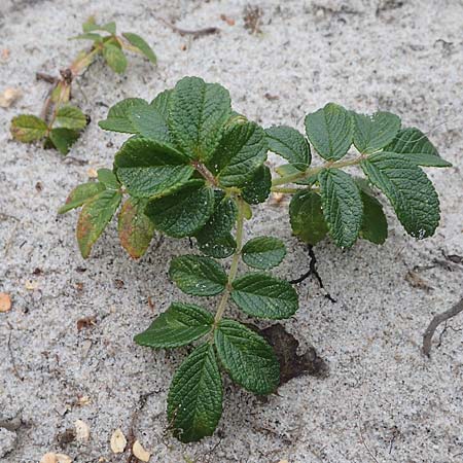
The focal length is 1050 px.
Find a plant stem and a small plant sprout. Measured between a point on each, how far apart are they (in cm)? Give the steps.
Plant stem: at (233, 262), depth ≈ 36.0 cm
Small plant sprout: at (214, 210), depth ≈ 34.3 cm
Offset across the image ≈ 1.9 cm
Depth offset = 36.0 - 34.3 = 1.7 cm
Straight-line distance = √(offset across the image² + depth offset²) = √(1.9² + 1.7²) = 2.5 cm
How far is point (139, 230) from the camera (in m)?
0.375
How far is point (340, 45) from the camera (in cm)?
46.5
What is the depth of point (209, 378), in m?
0.337
